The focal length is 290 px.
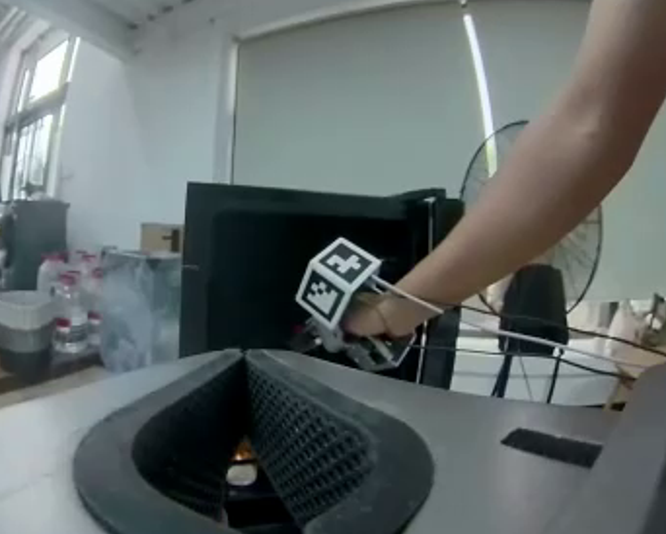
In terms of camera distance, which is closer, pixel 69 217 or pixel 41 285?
pixel 41 285

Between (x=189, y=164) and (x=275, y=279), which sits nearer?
(x=275, y=279)

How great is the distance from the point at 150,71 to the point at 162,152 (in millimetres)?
825

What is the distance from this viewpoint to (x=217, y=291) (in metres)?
0.367

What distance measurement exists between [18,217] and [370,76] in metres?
2.954

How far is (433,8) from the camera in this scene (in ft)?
5.297

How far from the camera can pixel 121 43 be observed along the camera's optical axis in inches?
67.09

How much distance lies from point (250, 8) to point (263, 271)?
92.83 inches

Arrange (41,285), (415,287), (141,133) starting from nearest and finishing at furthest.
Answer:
(415,287)
(41,285)
(141,133)

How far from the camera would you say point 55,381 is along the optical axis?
4.101 feet

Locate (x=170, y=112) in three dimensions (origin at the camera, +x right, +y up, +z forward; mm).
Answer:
(-1227, 1216, 1841)

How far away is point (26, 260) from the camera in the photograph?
1.555m

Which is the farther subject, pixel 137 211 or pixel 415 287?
pixel 137 211

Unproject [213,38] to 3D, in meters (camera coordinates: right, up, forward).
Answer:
(-0.812, 1.759, 1.691)

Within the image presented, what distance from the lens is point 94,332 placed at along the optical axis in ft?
5.417

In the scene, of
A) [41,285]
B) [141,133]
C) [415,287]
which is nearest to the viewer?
[415,287]

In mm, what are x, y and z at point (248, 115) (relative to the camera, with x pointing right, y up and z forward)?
(-583, 1124, 1935)

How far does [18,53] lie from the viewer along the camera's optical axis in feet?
7.534

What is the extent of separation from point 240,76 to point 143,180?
1.182 metres

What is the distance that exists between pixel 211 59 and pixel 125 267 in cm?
168.1

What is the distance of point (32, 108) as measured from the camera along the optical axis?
90.74 inches

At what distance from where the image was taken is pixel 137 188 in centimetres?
198.0

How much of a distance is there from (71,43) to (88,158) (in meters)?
2.024
